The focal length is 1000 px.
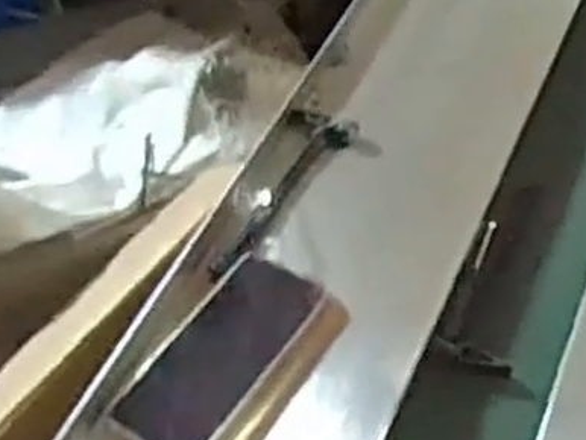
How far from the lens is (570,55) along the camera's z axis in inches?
33.30

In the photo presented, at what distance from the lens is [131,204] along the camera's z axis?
124.0cm

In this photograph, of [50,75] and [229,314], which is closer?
[229,314]

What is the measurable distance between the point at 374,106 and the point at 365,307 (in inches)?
7.60

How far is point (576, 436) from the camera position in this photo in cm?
64.2

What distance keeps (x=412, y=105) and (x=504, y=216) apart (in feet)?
0.429

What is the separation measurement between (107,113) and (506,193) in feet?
2.397

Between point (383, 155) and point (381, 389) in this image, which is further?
point (383, 155)

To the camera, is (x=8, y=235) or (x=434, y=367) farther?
(x=8, y=235)

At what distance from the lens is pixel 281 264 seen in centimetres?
74.2

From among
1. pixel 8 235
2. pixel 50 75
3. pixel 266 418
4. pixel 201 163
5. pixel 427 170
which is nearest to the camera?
pixel 266 418

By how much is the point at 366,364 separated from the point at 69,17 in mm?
1020

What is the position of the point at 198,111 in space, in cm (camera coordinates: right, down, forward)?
(-12.7, -14.6, 133.6)

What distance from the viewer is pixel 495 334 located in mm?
705

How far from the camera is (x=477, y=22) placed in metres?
0.872

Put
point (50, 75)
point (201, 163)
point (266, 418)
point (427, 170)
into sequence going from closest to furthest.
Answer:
point (266, 418) < point (427, 170) < point (201, 163) < point (50, 75)

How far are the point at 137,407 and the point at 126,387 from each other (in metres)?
0.016

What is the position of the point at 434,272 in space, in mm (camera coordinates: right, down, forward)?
(103, 37, 720)

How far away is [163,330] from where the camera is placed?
702mm

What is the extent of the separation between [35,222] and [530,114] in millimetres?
612

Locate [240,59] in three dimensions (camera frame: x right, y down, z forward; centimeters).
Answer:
(-7.3, -22.4, 138.2)

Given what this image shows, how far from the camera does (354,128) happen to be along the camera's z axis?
809 mm

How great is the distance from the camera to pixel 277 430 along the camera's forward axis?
2.145ft
